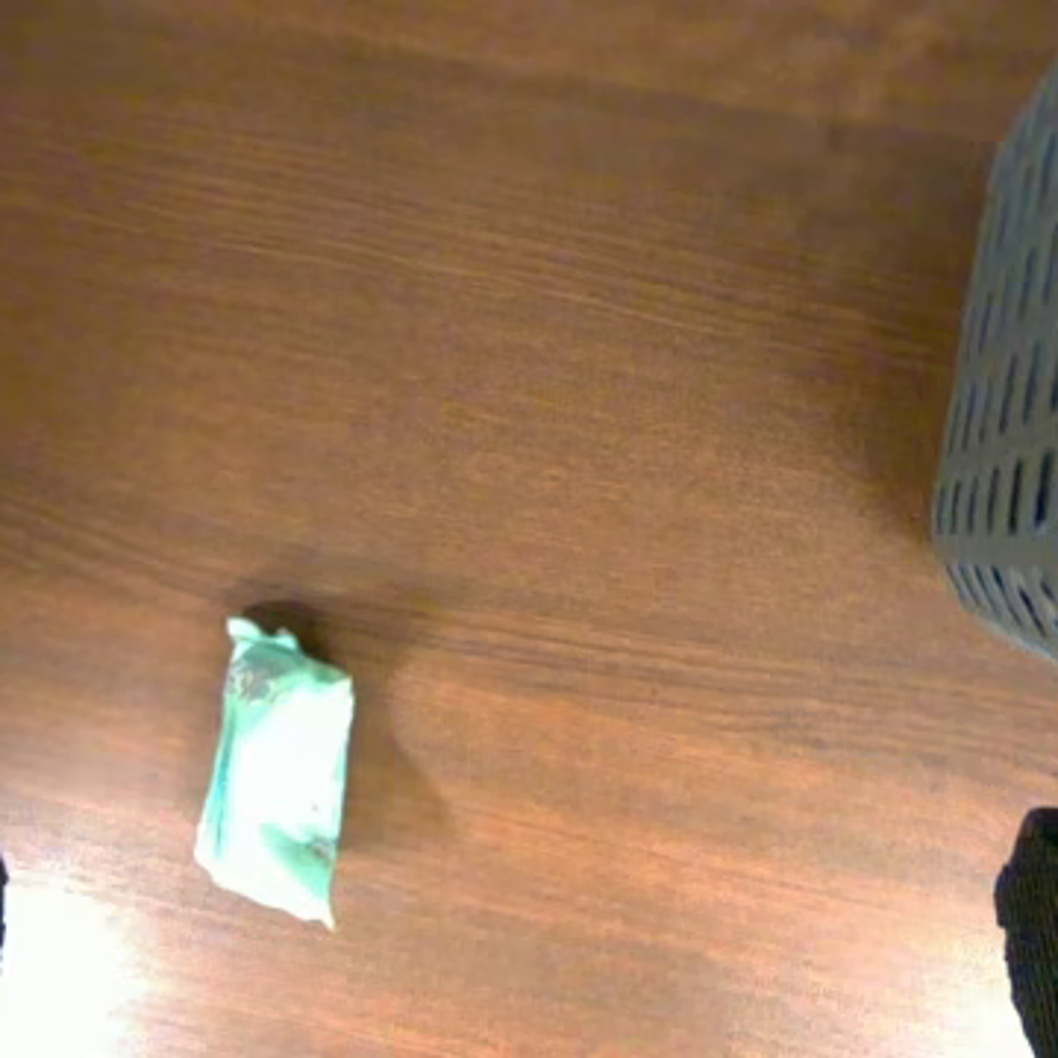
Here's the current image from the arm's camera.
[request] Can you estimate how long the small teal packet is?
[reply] 4.5 inches
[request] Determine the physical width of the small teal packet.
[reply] 2.2 inches
